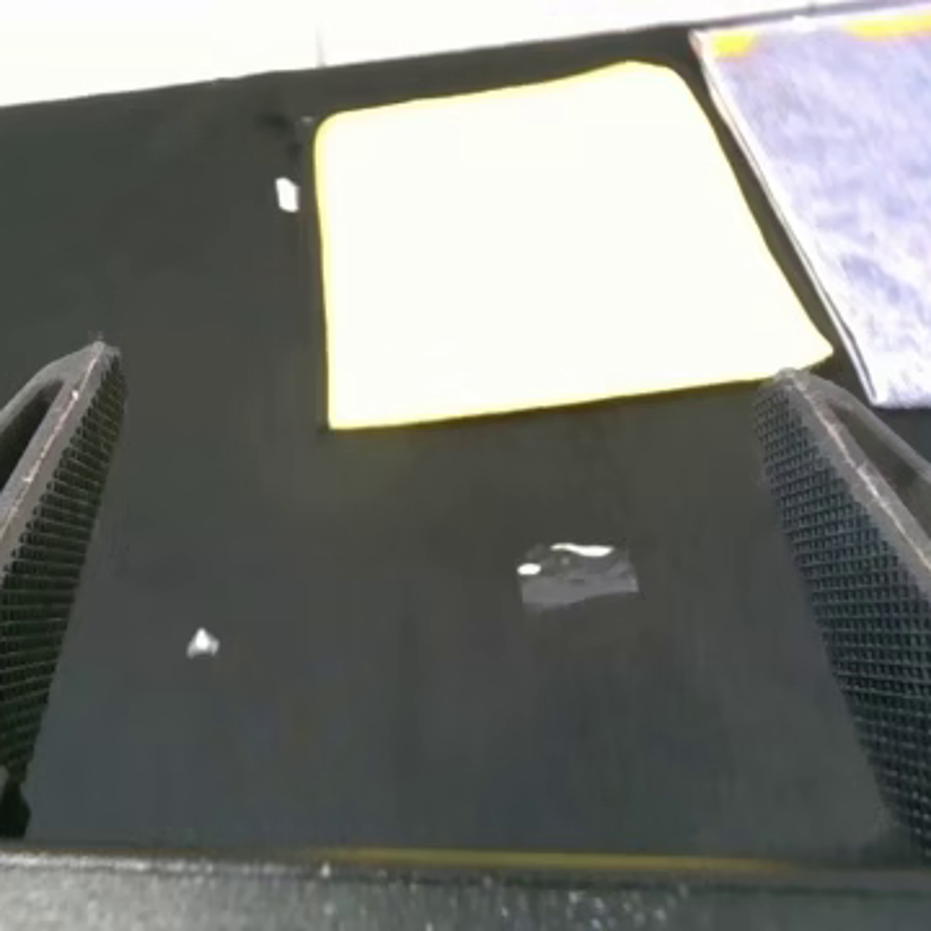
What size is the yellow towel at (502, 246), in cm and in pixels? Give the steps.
Actual size ≈ 28.8 cm
Opposite edges: (322, 272), (749, 212)
Apparent size = √((749 - 322)² + (272 - 212)²) = 431 px
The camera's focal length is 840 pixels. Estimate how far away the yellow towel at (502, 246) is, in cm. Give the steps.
Distance from the camera = focal length × actual size / apparent size = 840 × 28.8 / 431 = 56.1 cm
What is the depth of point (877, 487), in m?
0.093
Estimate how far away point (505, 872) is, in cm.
5.1
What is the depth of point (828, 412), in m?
0.104
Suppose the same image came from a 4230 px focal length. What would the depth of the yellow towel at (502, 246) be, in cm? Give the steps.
Distance from the camera = focal length × actual size / apparent size = 4230 × 28.8 / 431 = 282.7 cm
